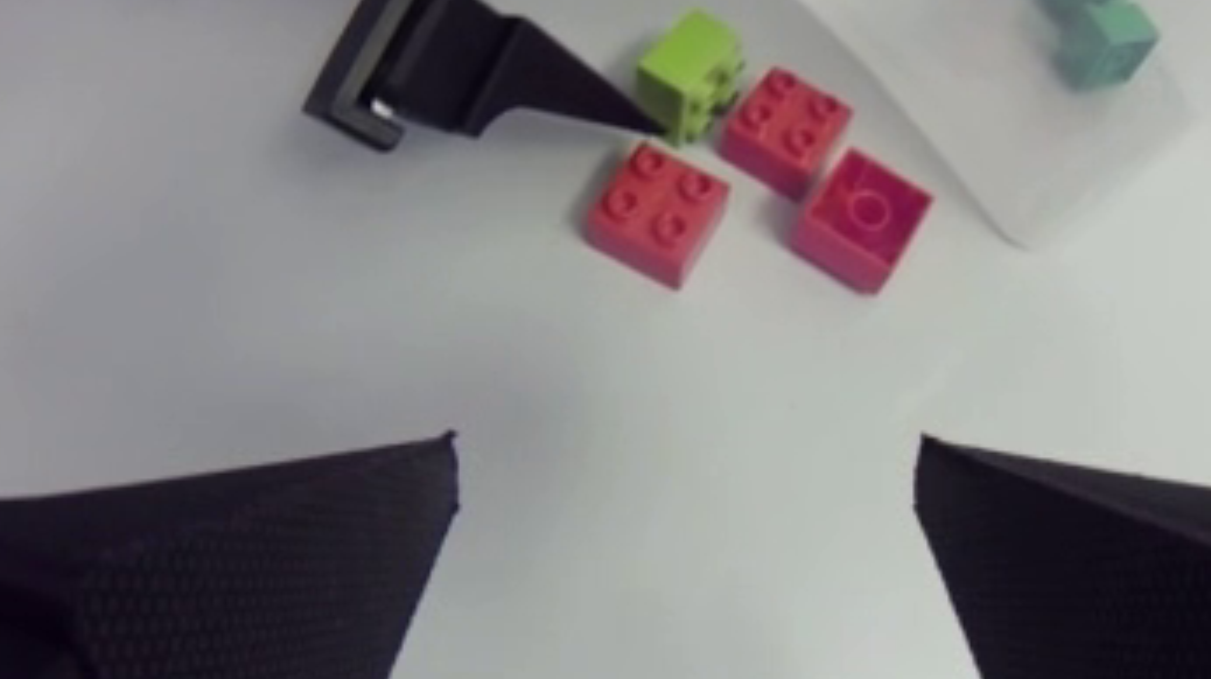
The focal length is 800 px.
I'm wondering whether the pink brick @ (862, 211) is less wide than 2.8 in. (yes/no)
Yes.

